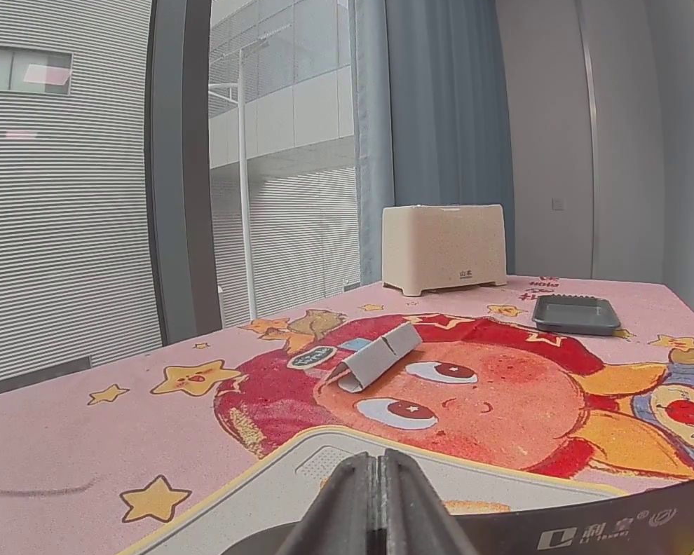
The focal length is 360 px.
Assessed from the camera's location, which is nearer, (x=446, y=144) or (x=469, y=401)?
(x=469, y=401)

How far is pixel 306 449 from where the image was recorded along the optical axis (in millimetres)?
205

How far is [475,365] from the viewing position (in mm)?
323

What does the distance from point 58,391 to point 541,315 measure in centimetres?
55.9

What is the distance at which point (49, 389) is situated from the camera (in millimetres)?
278

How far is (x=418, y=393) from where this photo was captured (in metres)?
0.276

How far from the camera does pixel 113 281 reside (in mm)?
744

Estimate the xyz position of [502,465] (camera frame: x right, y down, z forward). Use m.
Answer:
(0.086, 0.106, 0.179)

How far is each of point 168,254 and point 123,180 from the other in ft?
0.671

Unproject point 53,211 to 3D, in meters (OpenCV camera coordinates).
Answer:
(-0.603, -0.133, 0.624)

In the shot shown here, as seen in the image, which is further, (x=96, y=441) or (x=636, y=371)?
(x=636, y=371)

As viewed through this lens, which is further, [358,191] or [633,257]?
[633,257]

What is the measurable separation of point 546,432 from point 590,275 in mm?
2638

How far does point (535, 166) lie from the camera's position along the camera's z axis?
2.409 meters

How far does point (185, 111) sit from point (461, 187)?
134.0 cm

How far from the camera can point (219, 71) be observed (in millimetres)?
879

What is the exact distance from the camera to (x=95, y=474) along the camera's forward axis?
175 mm

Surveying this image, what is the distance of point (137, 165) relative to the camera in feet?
2.496

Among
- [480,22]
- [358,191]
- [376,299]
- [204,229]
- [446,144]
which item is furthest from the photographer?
[480,22]

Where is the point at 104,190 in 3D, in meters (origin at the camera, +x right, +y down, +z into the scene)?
(-0.536, -0.190, 0.707)

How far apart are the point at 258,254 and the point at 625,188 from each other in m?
2.458

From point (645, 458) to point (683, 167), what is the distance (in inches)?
89.71

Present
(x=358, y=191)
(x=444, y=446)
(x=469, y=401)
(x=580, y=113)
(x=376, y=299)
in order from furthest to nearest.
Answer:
(x=580, y=113)
(x=358, y=191)
(x=376, y=299)
(x=469, y=401)
(x=444, y=446)
